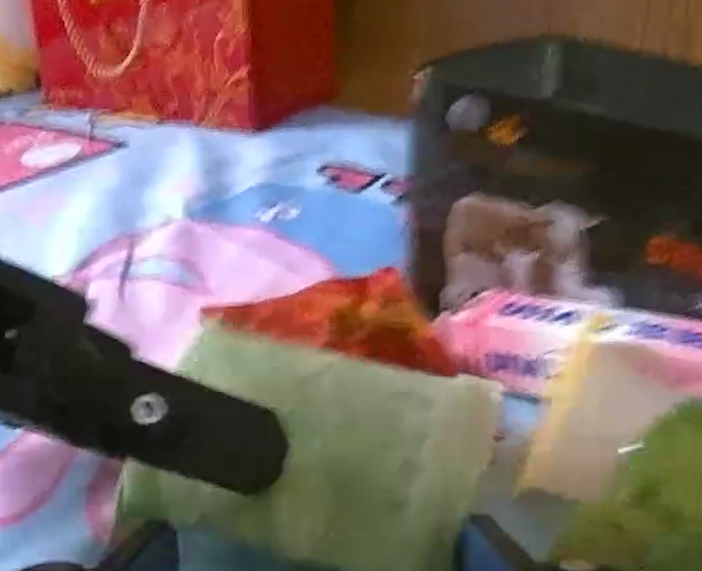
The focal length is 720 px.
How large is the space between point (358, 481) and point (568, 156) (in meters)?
0.11

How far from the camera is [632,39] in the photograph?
1.314ft

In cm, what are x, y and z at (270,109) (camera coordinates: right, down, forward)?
(-5.0, -11.3, 45.7)

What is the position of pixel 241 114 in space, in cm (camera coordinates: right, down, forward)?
(-6.6, -10.6, 44.4)

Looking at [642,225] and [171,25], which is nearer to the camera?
[642,225]

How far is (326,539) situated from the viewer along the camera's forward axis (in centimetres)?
14.7

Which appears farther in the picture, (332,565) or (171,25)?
(171,25)

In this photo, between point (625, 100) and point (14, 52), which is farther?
point (14, 52)

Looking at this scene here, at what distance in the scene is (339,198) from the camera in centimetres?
33.6

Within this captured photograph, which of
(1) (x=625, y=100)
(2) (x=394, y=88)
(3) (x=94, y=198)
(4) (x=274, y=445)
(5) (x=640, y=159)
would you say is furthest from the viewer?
(2) (x=394, y=88)

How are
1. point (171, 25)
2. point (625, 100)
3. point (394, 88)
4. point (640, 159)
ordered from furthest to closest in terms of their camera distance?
1. point (394, 88)
2. point (171, 25)
3. point (625, 100)
4. point (640, 159)

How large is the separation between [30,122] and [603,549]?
47.1cm

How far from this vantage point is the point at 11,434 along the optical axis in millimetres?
192

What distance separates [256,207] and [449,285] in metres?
0.12

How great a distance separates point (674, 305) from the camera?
0.20m

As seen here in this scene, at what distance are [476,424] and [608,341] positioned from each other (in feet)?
0.13

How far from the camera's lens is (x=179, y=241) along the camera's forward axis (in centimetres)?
29.5

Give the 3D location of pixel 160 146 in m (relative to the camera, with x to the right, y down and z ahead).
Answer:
(-0.108, -0.081, 0.407)

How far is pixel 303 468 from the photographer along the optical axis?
155mm

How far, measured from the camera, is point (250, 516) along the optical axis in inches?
5.93

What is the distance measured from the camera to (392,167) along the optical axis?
0.38 m

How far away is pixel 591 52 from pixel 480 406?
0.20 m

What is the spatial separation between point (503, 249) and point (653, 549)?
0.12m
